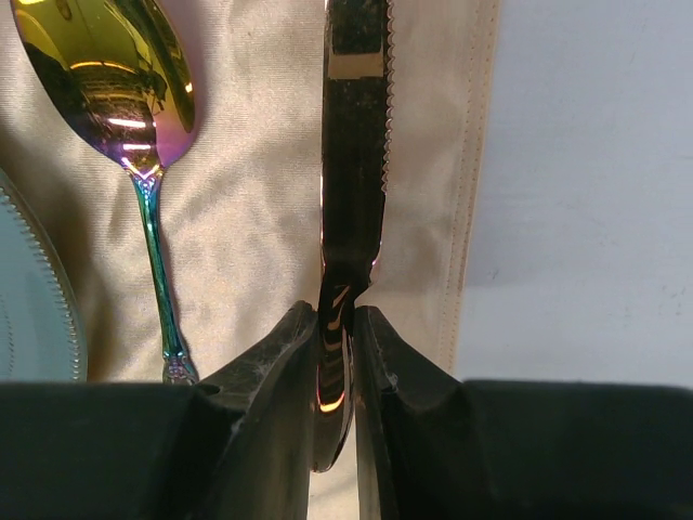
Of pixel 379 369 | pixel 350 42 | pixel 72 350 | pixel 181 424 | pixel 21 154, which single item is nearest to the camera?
pixel 181 424

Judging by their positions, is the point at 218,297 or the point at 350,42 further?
the point at 218,297

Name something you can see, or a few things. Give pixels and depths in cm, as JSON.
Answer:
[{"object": "spoon", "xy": [119, 87], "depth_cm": 11.0}, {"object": "dark serrated knife", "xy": [355, 142], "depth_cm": 11.6}]

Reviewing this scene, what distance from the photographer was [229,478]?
1.67 inches

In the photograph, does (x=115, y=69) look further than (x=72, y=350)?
No

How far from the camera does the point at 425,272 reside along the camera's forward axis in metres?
0.162

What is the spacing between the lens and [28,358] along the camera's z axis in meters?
0.162

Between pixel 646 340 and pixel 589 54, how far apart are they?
12.4 cm

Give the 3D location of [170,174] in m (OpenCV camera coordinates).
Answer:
(-0.058, -0.028, 0.142)

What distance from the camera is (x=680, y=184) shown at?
0.149m

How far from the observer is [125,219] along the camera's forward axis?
0.148 metres

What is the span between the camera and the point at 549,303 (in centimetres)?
17.0

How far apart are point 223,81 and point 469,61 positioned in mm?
75

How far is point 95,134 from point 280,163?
0.055m

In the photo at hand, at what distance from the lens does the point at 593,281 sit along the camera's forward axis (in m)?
0.166

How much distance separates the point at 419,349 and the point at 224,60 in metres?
0.131

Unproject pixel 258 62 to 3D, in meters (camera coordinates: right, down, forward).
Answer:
(-0.026, -0.058, 0.127)

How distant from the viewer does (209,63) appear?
126 mm
